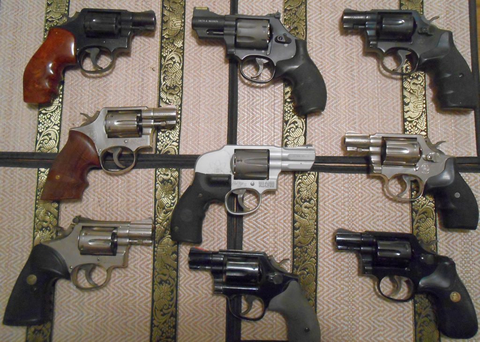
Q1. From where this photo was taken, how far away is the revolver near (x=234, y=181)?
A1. ~449mm

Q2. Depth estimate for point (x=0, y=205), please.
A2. ~478mm

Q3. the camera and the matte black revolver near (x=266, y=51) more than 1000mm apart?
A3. Nope

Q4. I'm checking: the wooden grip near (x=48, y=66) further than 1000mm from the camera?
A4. Nope

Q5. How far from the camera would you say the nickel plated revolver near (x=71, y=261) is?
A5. ~447mm

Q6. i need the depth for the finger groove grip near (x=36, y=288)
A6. ~438mm

